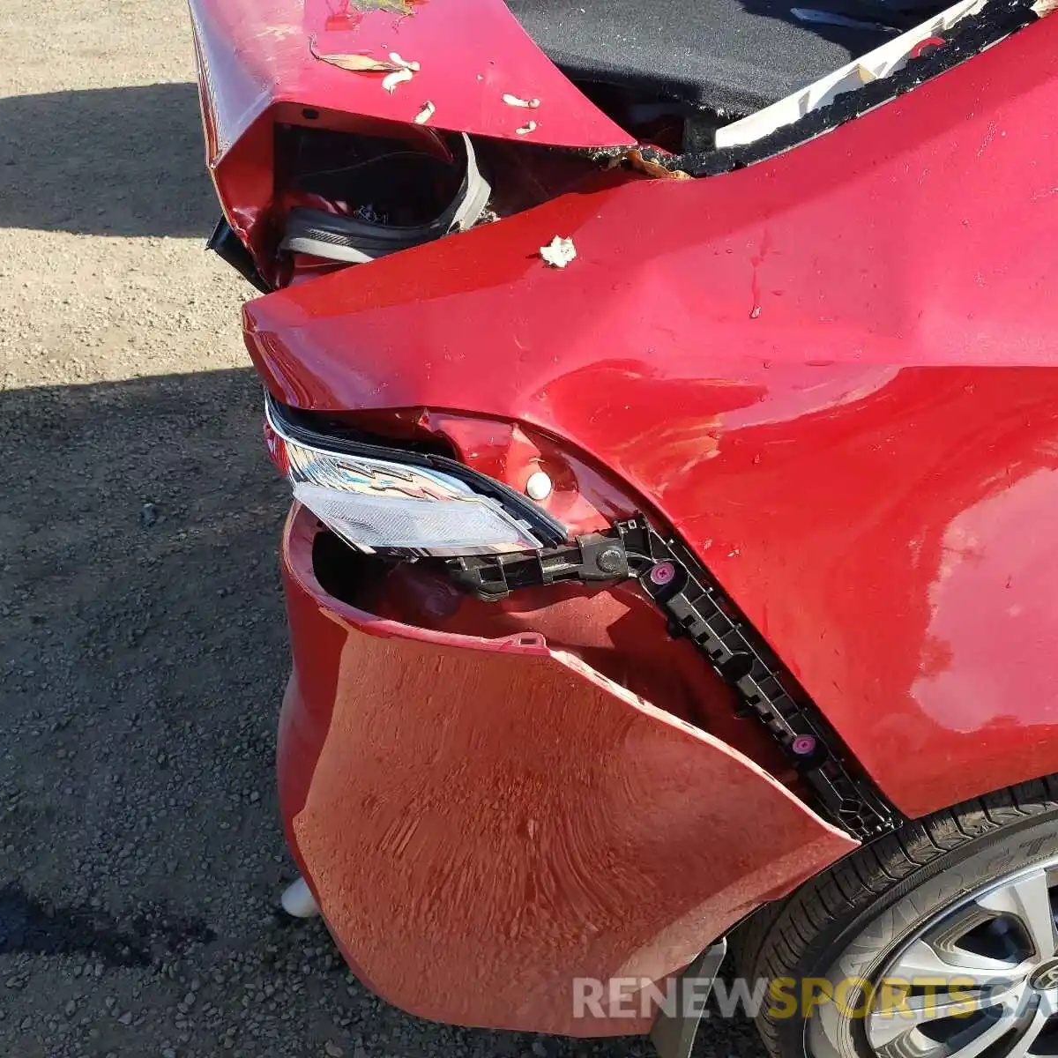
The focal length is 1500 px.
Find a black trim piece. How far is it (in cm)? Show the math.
Position in the image: (717, 645)
Edges: (467, 556), (903, 818)
Size in the image = sqrt((903 - 467)**2 + (818 - 556)**2) = 509 px
Physical size ~ 50.0 cm
Depth = focal length * physical size / size in the image = 1500 * 50.0 / 509 = 147.3 cm
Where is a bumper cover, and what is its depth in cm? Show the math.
Position in the image: (512, 817)
Edges: (284, 716), (741, 914)
Size in the image = sqrt((741 - 284)**2 + (914 - 716)**2) = 498 px
Physical size ~ 53.5 cm
Depth = focal length * physical size / size in the image = 1500 * 53.5 / 498 = 161.1 cm
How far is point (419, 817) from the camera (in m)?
1.641
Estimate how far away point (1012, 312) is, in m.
1.422
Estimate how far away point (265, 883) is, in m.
2.320
